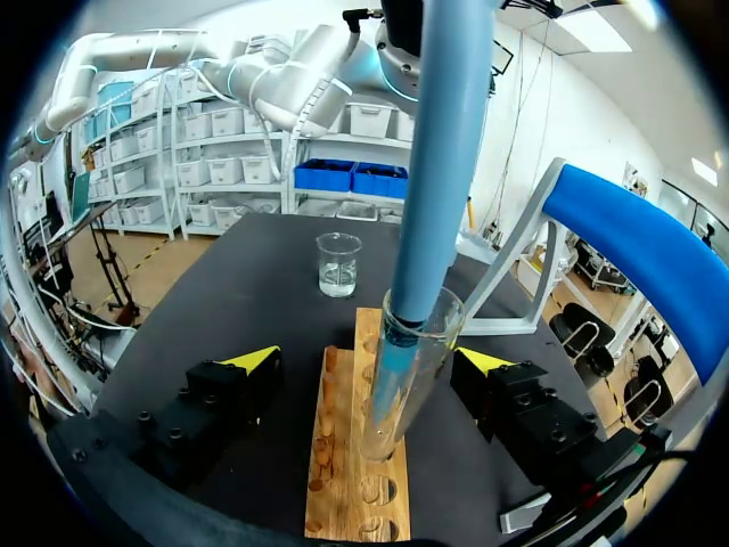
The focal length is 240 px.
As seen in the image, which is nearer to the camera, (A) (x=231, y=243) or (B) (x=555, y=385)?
(B) (x=555, y=385)

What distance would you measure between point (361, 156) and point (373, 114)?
73.6 cm

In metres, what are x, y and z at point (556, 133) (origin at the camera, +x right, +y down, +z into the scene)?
(2.124, -1.509, 1.786)

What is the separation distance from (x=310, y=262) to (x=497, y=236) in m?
2.521

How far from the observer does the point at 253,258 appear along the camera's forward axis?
435 millimetres

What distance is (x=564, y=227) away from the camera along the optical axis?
232 millimetres

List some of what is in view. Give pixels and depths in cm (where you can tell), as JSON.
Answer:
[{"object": "test tube", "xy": [401, 377]}, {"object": "wooden rack", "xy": [336, 457], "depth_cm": 15.7}, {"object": "beaker", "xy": [338, 266]}]

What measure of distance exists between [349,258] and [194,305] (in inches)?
10.18

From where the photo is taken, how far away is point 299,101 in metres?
0.217

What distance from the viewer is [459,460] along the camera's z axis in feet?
0.551

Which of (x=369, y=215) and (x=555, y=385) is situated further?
(x=369, y=215)

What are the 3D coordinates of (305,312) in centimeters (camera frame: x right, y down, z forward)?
(-9.1, 6.6, 33.3)

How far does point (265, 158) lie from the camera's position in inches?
61.93

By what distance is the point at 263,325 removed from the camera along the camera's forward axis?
0.300 metres

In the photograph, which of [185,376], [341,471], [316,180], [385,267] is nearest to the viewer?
[341,471]

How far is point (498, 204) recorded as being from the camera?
2259 millimetres

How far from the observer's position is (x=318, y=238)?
35.0cm

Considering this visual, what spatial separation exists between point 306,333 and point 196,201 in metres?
2.482
